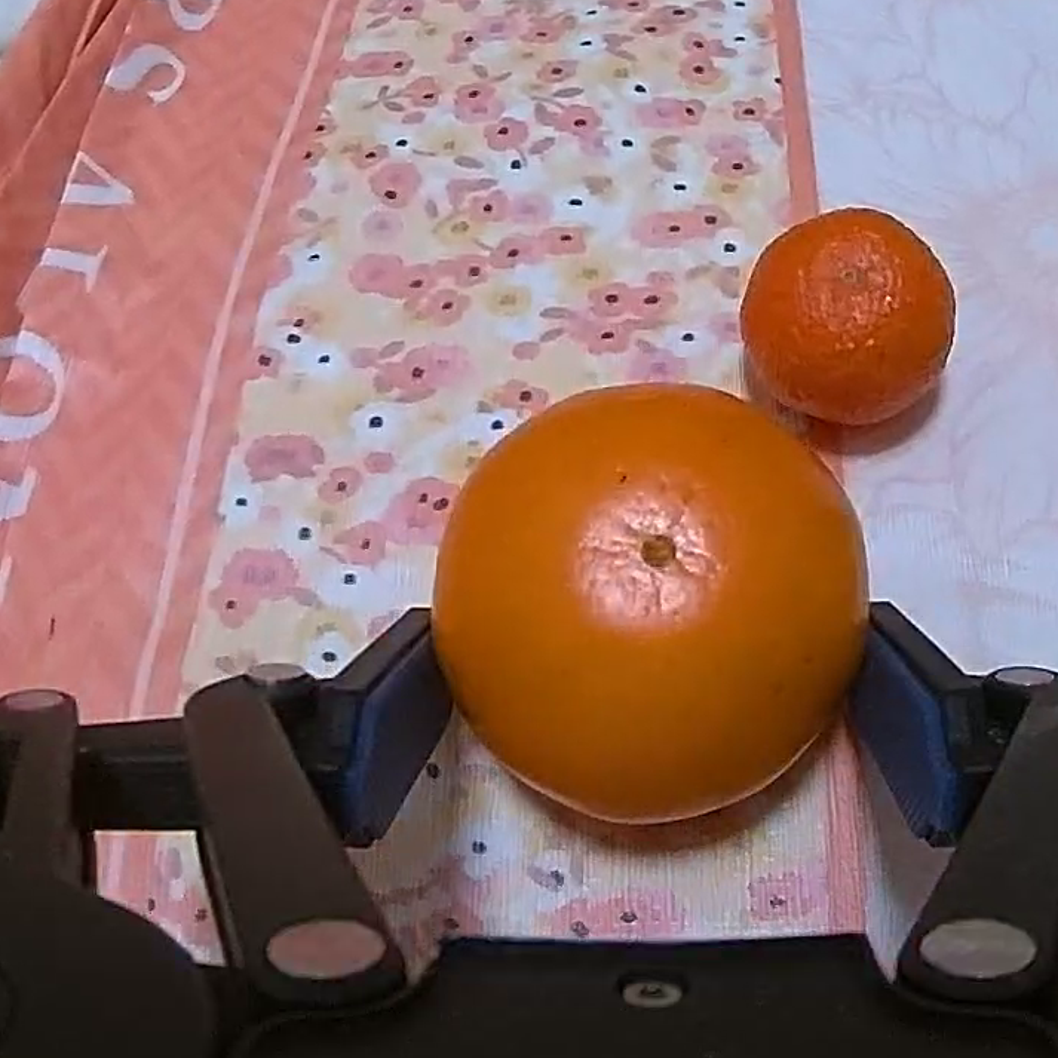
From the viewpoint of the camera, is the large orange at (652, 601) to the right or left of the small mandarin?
left

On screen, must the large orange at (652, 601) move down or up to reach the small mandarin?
up

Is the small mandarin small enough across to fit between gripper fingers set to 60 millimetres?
yep

